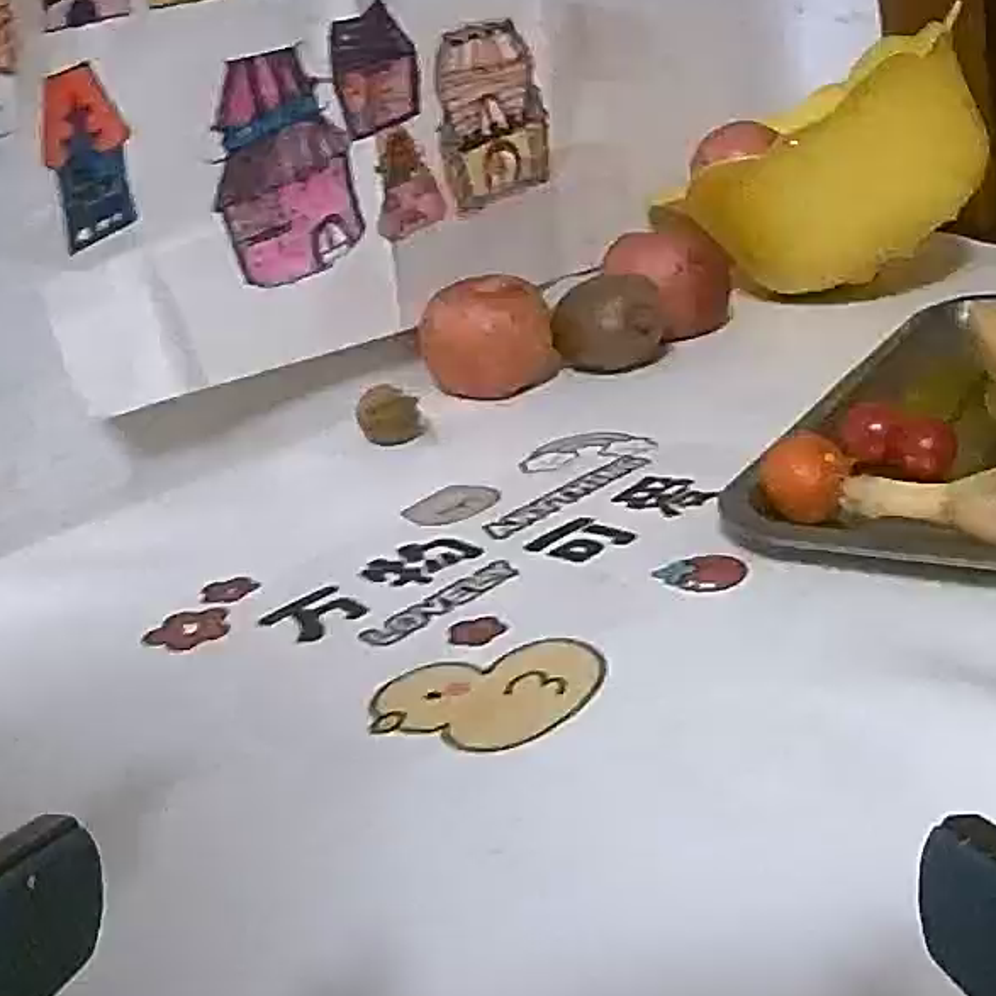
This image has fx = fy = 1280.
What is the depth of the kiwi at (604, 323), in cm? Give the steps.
True size ≈ 5.7 cm
Opposite edges: (552, 323), (665, 323)
Apparent size = 665 - 552 = 113 px
Distance from the camera = focal length × true size / apparent size = 1280 × 5.7 / 113 = 64.6 cm
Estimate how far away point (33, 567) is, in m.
0.505
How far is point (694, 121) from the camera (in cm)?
78.8
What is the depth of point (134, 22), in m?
0.516
